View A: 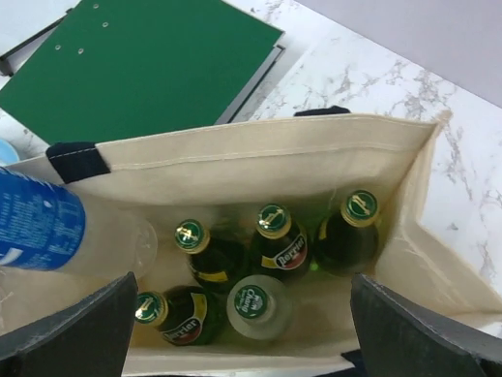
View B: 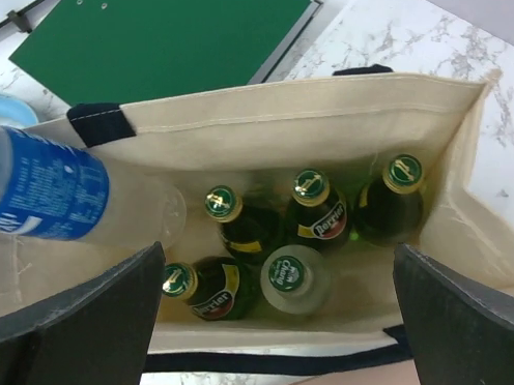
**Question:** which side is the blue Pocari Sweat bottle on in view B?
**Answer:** left

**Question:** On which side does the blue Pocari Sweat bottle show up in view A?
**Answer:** left

